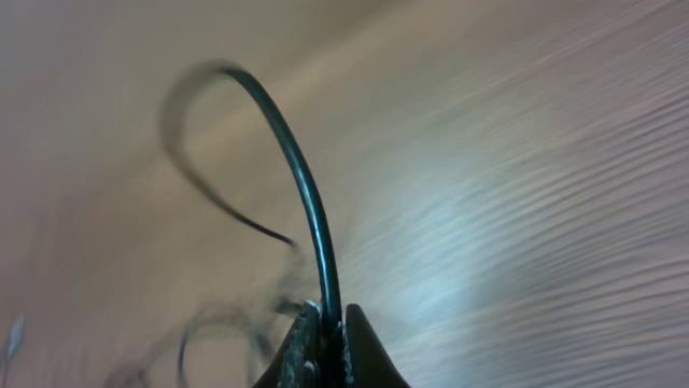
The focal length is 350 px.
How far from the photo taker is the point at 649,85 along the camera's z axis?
340 millimetres

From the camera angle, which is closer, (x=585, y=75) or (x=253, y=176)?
(x=585, y=75)

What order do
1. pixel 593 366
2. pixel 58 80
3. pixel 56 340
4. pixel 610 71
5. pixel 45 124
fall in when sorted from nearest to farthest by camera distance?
pixel 593 366 → pixel 610 71 → pixel 58 80 → pixel 45 124 → pixel 56 340

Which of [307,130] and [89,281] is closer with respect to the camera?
[307,130]

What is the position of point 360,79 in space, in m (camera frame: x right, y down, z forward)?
(0.025, -0.149, 0.459)

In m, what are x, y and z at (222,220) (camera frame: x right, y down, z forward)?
(-0.167, 0.039, 0.489)

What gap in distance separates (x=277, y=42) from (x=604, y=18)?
1.214ft

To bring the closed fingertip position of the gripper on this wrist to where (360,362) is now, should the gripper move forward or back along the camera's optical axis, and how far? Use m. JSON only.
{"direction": "back", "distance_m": 0.032}

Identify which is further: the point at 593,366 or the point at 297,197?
the point at 297,197

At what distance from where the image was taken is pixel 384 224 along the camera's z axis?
15.95 inches

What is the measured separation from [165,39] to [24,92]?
6.56 inches

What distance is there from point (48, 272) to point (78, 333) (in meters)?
0.14

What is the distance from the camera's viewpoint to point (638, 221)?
320 mm

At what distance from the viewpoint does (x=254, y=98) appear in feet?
1.69

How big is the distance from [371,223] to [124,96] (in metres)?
0.35

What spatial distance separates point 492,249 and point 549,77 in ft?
0.65

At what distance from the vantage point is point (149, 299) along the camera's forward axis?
0.51 metres

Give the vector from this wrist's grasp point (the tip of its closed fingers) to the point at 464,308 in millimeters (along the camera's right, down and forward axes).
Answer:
(127, 84, 262)

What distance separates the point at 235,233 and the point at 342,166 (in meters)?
0.17

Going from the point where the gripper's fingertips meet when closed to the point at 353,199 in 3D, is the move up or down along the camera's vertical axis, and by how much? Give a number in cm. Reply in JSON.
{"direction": "up", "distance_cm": 2.6}

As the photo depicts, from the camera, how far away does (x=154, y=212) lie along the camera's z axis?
0.54m

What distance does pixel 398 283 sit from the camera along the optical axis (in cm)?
38.5

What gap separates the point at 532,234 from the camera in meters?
0.35

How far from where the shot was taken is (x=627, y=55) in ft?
1.16

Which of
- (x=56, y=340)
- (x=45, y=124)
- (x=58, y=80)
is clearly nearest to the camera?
(x=58, y=80)

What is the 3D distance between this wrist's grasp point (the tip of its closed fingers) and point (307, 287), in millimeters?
340

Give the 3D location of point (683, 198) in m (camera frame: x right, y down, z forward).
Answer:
(0.308, 0.006, 0.313)
